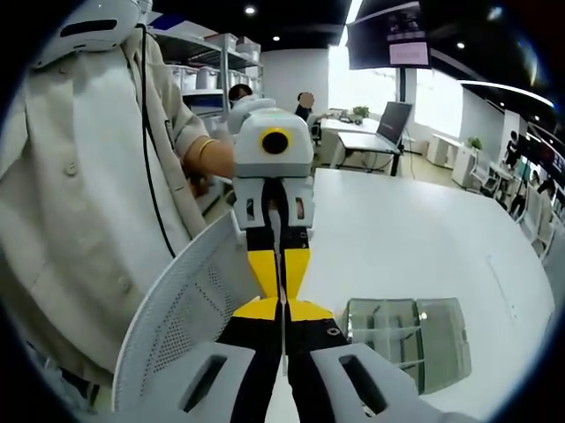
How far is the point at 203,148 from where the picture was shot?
32.0 centimetres

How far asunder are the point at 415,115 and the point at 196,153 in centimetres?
521.1

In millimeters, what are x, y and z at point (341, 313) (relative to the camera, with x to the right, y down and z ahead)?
(95, 160, 265)

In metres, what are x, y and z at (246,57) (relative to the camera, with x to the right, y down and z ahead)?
(-0.573, -2.483, 2.111)

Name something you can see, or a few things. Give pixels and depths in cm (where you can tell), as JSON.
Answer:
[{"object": "white mesh chair", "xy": [191, 308]}, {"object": "box", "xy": [405, 339], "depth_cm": 19.6}]

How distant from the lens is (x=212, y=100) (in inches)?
80.85

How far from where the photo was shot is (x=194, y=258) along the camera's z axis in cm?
19.7

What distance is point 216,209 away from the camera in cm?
200.1

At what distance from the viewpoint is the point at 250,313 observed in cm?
8.3

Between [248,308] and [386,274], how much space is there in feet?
1.077

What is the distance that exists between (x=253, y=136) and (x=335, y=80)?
16.093ft

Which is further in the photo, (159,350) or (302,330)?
(159,350)

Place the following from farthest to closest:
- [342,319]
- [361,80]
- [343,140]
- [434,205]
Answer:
[361,80] > [343,140] > [434,205] > [342,319]

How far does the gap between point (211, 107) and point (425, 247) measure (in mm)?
2672

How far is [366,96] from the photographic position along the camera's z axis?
3.496m

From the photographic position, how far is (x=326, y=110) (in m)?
4.021

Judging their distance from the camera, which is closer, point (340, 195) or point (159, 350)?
point (159, 350)

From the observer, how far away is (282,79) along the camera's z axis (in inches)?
146.29
